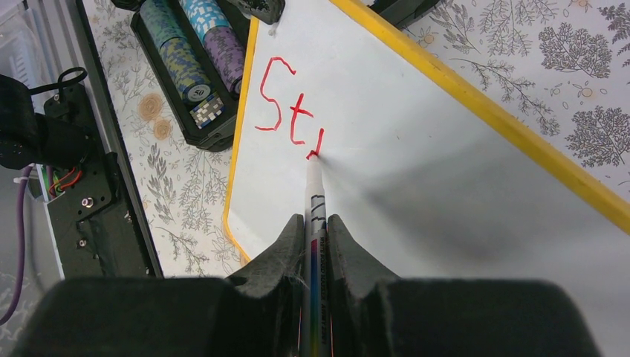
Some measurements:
**Question:** Which is nearest the camera out of the surface at (197, 64) and the surface at (96, 145)?
**Answer:** the surface at (197, 64)

**Question:** What depth would a depth sensor at the camera report for the surface at (279, 264)?
**Answer:** 87 millimeters

**Question:** Estimate the distance between the camera and the surface at (379, 72).
**Answer:** 134 millimeters

**Question:** Camera distance of the surface at (424, 188)?
**Answer:** 144 millimeters

**Question:** depth from camera for the surface at (219, 168)
**Answer:** 397 millimeters

